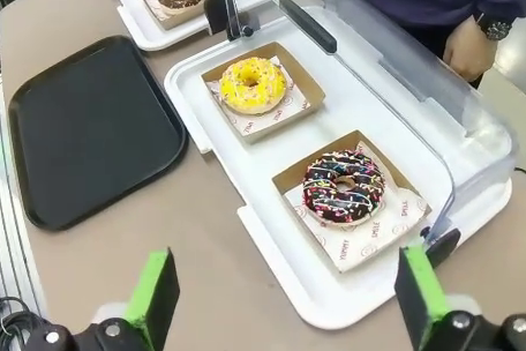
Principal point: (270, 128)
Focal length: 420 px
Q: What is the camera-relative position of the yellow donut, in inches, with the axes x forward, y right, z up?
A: (23.8, -1.0, 2.5)
